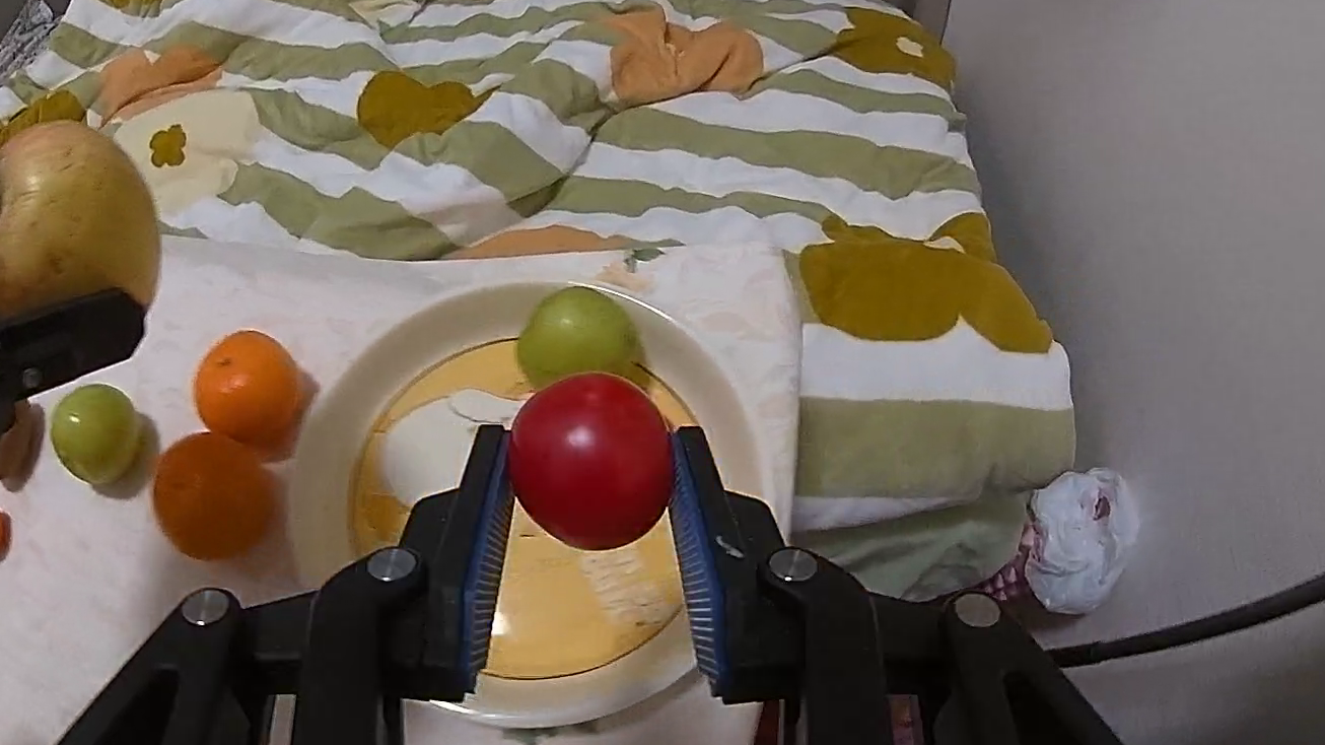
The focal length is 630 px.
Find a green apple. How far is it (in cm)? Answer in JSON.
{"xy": [575, 332], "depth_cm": 25.7}
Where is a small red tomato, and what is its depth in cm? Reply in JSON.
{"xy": [586, 460], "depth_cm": 10.4}
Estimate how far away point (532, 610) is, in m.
0.23
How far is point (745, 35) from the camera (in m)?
0.79
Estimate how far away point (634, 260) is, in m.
0.35
